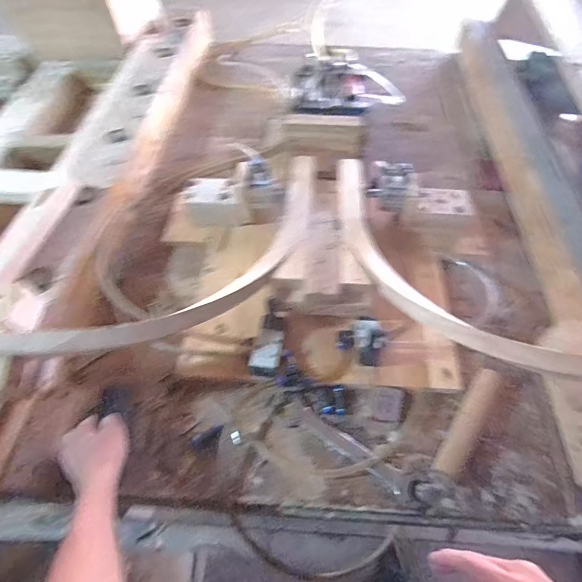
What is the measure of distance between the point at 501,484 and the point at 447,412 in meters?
0.118

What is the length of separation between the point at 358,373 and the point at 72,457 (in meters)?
0.412

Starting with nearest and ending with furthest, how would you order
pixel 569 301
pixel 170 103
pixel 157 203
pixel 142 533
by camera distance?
1. pixel 569 301
2. pixel 157 203
3. pixel 170 103
4. pixel 142 533

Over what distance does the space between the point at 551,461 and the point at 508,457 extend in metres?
0.063

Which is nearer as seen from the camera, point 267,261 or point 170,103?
point 267,261

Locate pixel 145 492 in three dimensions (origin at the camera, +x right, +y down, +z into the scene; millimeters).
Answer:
(-204, 283, 569)

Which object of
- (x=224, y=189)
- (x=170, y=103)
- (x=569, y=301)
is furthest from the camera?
(x=170, y=103)

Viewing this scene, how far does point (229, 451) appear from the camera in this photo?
1.906ft

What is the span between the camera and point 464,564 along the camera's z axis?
0.353m

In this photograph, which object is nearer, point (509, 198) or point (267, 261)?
point (267, 261)

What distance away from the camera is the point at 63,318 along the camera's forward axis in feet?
2.122

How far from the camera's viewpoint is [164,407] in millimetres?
643

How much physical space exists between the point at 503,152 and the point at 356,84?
40.2 centimetres

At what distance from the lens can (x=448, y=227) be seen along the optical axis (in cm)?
76.8

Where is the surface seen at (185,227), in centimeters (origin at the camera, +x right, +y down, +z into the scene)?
(-21.5, -13.1, 80.1)

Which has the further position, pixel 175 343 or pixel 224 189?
pixel 224 189

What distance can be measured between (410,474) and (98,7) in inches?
52.31

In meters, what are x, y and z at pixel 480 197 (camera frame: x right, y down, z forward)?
(0.440, -0.216, 0.877)

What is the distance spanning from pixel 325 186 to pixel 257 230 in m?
0.169

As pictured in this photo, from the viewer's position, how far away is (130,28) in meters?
1.130

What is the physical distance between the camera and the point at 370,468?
576 mm

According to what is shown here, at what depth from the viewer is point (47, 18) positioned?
1.093m

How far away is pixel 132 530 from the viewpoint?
1100 mm
